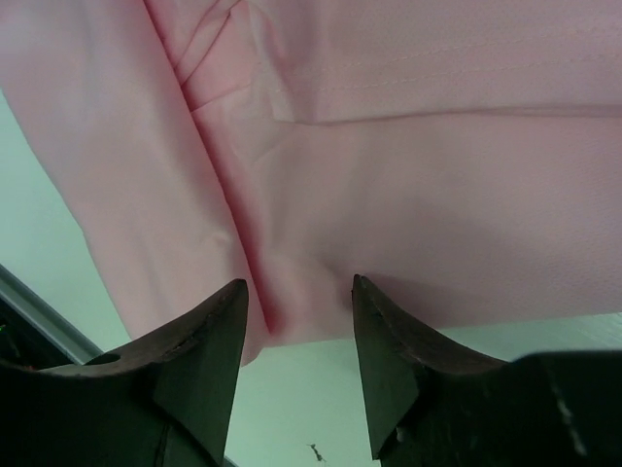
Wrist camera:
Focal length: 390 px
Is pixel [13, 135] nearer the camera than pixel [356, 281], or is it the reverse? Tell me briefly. Pretty sure it's pixel [356, 281].
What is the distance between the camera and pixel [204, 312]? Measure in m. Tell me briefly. 0.106 m from the camera.
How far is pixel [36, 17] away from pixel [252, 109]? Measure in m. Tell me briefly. About 0.112 m apart.
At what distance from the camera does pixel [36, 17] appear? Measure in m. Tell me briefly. Around 0.171 m.
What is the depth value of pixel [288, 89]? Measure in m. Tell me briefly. Roughly 0.136 m.
